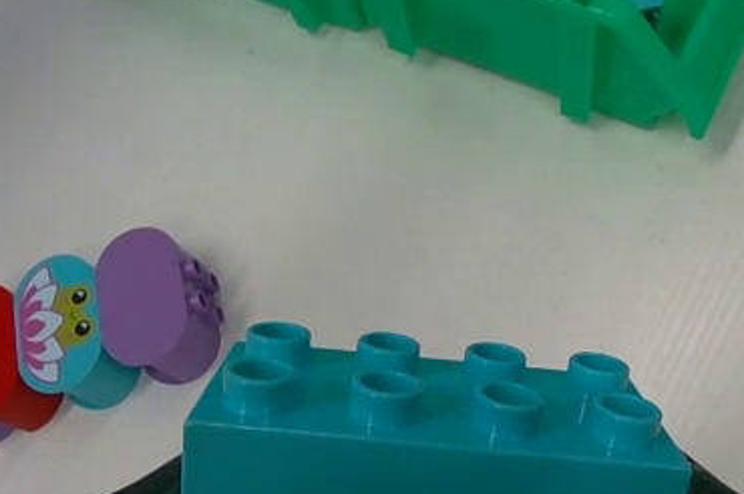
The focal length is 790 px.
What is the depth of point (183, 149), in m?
0.383
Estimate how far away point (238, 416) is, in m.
0.097
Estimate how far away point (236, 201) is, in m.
0.369
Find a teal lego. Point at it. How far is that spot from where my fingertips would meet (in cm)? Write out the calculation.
Where the fingertips would meet: at (433, 445), depth: about 14.9 cm
Teal lego: at (375, 454), depth: about 9.6 cm
Forward = object depth - fingertip depth = 9.6 - 14.9 = -5.3 cm
Right of the fingertips: about -0.5 cm
Down from the fingertips: about -0.5 cm
Straight-line distance = sqrt(forward^2 + right^2 + down^2) = sqrt((-5.3)^2 + (-0.5)^2 + (-0.5)^2) = 5.3 cm
